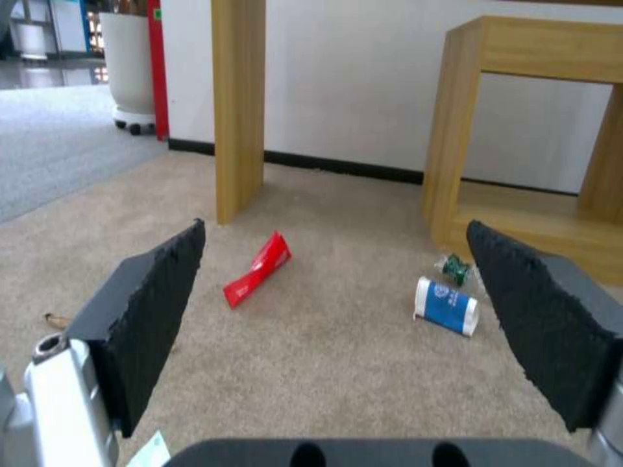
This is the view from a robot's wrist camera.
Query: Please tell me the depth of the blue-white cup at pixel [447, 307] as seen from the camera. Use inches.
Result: 25.1 in
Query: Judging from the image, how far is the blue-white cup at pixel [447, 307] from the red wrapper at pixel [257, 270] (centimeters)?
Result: 40.8 cm
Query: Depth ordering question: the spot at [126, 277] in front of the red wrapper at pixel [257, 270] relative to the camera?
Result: yep
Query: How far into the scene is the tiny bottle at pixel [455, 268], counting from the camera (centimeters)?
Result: 75.3 cm
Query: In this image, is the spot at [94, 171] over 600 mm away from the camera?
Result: yep
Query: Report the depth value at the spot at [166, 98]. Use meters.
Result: 1.706 m
